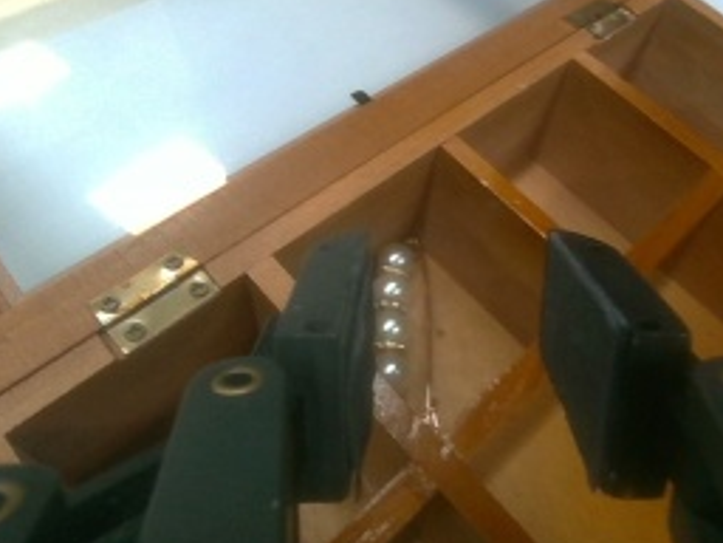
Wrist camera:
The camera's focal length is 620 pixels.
- To look directly at the wooden compartment box near (642, 134), should a person sharing the camera's viewpoint turn left or right?
A: left
B: right
- B: right
- Which half, top or bottom, does the brass hinge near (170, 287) occupy after the frame is given a three-quarter turn anticlockwise?
A: top
B: bottom
- A: top
- Of the right or left border of the picture, which does the brass hinge sit nearer to?
A: right
B: left
- B: left
